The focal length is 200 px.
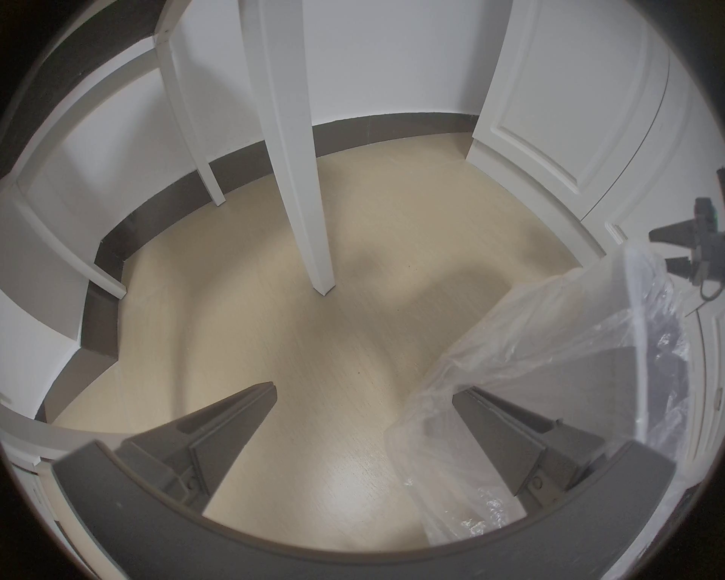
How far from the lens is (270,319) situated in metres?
0.264

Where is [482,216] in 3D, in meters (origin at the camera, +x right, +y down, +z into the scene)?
(0.290, -0.177, 0.406)

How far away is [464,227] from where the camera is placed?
1.250 feet

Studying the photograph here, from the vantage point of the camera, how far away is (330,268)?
0.249 m

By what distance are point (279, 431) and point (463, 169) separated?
762mm

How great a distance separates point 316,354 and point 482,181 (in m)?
0.647

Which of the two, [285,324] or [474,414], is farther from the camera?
[285,324]

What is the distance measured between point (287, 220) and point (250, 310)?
0.646ft

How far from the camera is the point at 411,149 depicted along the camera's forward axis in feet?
1.797

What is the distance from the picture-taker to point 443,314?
287mm

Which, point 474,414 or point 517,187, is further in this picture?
point 517,187

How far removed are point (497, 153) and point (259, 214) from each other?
0.675 metres

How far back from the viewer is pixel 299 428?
20.2 cm

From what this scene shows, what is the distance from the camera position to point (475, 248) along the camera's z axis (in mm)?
355

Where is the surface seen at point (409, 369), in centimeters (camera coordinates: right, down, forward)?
(6.3, 10.5, 24.3)

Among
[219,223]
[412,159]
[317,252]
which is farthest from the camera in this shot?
[412,159]

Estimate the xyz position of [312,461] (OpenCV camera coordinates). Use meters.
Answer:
(-0.060, 0.207, 0.184)

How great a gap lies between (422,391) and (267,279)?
0.280 m

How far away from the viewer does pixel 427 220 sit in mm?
382

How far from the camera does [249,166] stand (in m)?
0.398

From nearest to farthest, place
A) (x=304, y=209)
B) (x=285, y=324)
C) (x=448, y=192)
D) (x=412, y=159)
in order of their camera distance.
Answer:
(x=304, y=209)
(x=285, y=324)
(x=448, y=192)
(x=412, y=159)

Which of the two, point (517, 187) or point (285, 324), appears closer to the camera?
point (285, 324)

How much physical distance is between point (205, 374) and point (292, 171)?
0.288m
